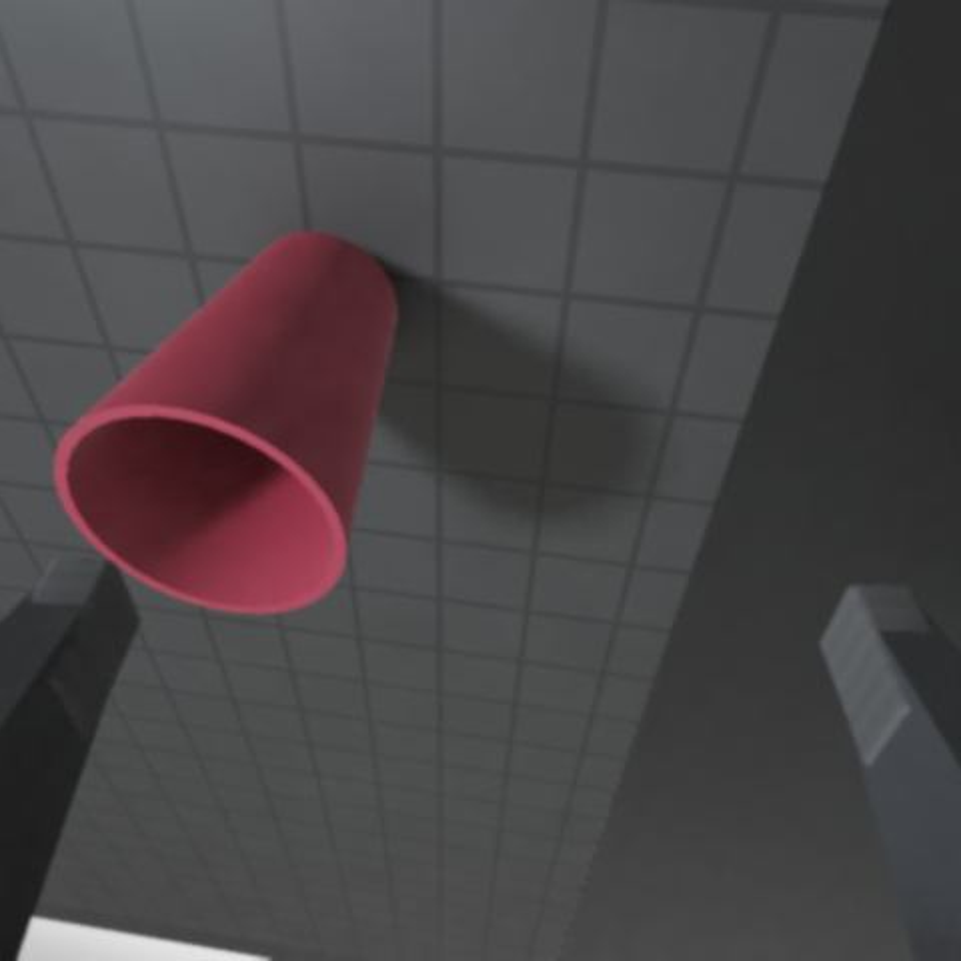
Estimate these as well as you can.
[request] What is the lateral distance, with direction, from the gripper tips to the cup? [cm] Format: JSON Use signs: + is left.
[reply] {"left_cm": 5.6}
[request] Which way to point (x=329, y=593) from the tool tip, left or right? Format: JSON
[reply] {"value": "left"}
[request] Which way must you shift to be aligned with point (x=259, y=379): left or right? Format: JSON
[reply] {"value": "left"}
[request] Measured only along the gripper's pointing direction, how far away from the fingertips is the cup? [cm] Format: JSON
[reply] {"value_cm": 9.4}
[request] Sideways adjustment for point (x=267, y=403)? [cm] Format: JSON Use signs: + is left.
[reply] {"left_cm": 5.4}
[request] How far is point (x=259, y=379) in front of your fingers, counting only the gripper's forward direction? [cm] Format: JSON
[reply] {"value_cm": 9.7}
